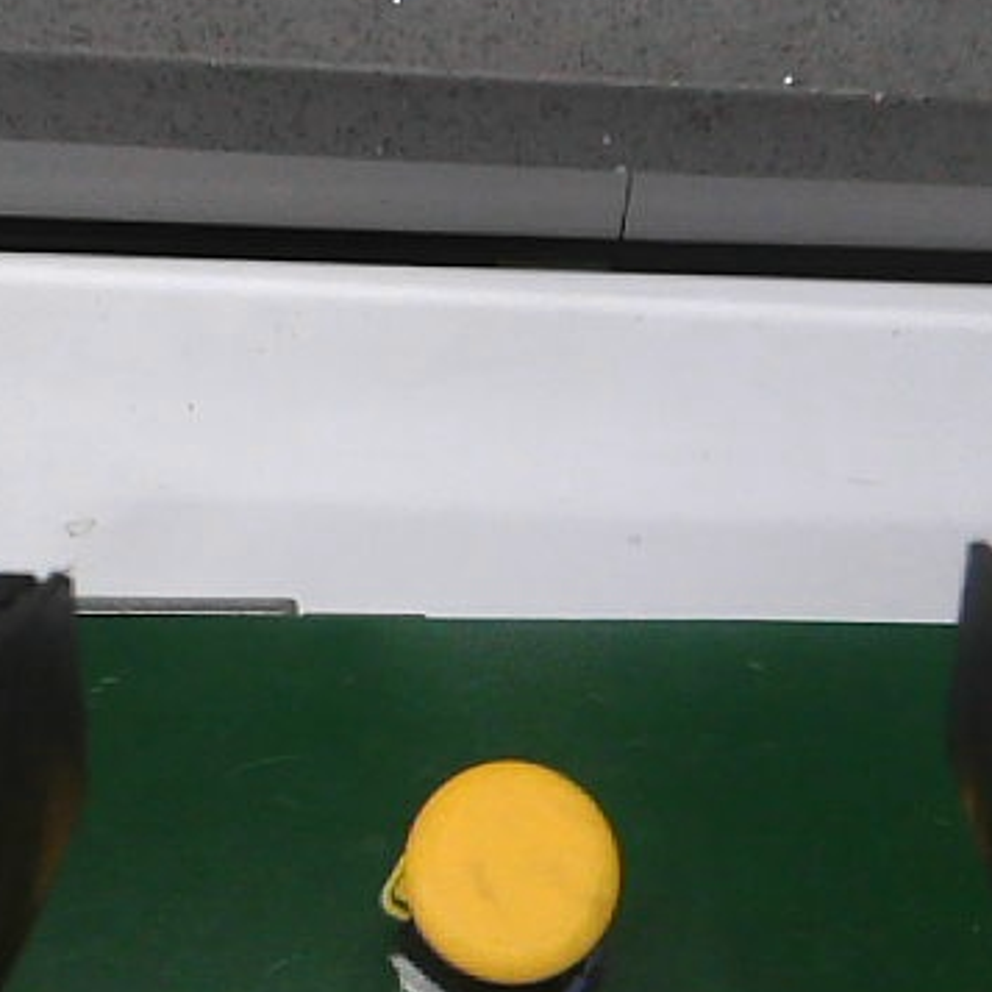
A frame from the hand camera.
- the yellow button @ (509, 860) physical width: 4.0 centimetres
